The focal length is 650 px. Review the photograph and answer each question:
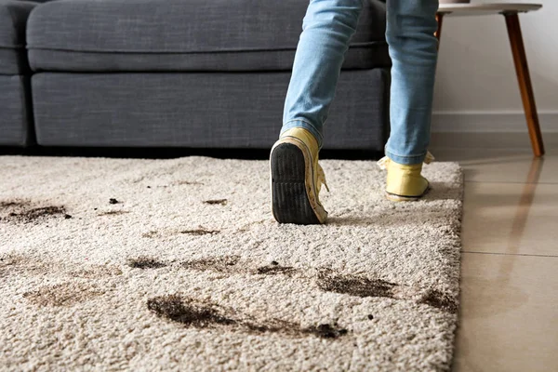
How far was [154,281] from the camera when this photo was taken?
2.72ft

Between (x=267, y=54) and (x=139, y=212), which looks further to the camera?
(x=267, y=54)

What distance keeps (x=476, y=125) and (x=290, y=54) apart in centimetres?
110

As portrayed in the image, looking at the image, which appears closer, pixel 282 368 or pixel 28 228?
pixel 282 368

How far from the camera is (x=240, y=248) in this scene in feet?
3.19

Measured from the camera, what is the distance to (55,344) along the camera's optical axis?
646 mm

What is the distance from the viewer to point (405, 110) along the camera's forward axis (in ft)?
4.24

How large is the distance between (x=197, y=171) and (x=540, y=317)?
42.8 inches

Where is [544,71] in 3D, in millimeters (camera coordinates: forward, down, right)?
(2520, -447, 1034)

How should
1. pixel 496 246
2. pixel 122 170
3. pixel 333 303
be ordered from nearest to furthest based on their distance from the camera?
pixel 333 303, pixel 496 246, pixel 122 170

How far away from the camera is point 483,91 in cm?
259

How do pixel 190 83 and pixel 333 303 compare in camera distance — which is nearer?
pixel 333 303

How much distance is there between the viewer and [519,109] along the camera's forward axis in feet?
8.42

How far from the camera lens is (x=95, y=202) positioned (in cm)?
133

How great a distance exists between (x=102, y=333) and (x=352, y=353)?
26cm

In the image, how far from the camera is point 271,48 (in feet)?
5.95

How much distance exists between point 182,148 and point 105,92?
306 mm

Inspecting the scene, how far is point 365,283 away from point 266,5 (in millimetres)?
1181

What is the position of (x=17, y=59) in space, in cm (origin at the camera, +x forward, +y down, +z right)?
(197, -38, -80)

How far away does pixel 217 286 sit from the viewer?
81cm

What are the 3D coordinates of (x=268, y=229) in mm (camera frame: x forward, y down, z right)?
(1078, 72, -18)

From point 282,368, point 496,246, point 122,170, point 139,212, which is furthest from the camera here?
point 122,170

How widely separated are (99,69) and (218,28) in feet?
1.28
